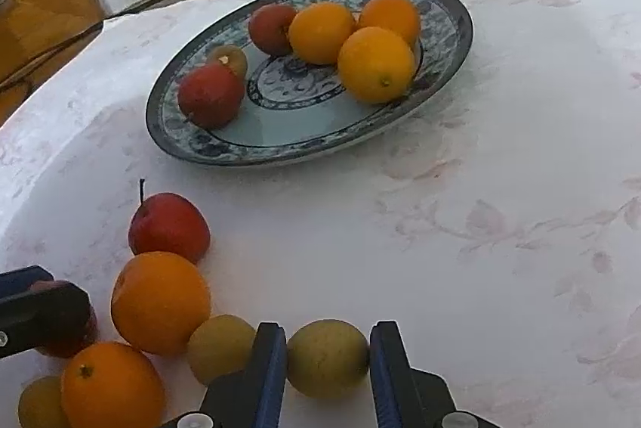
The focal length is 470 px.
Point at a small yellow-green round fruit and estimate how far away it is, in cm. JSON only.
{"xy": [327, 352], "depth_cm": 12.0}
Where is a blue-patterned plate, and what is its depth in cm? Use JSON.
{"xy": [297, 113], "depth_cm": 21.8}
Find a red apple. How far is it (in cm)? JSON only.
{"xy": [167, 222], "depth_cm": 16.2}
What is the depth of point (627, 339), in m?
0.11
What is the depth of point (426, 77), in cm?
20.3
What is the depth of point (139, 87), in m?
0.30
